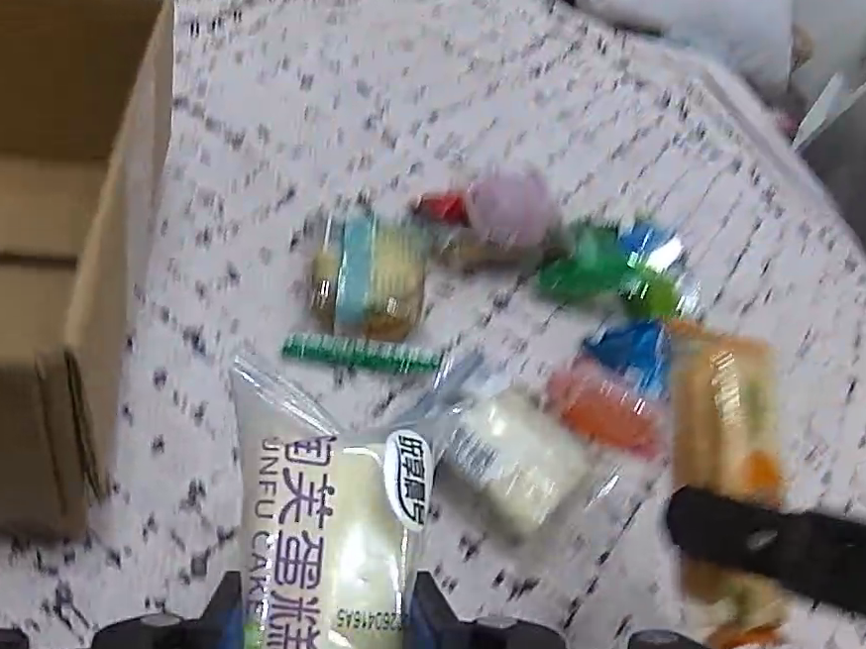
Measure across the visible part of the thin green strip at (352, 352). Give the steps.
Actual size ≈ 6.3 cm
Opposite edges: (284, 344), (441, 363)
Apparent size = √((441 - 284)² + (363 - 344)²) = 158 px
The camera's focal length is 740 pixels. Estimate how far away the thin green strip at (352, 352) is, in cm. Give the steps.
Depth = focal length · actual size / apparent size = 740 · 6.3 / 158 = 29.5 cm
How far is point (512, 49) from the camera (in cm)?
46.7
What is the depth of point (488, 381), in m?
0.276
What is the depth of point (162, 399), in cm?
25.7
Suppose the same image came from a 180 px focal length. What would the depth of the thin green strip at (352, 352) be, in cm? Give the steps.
Depth = focal length · actual size / apparent size = 180 · 6.3 / 158 = 7.2 cm
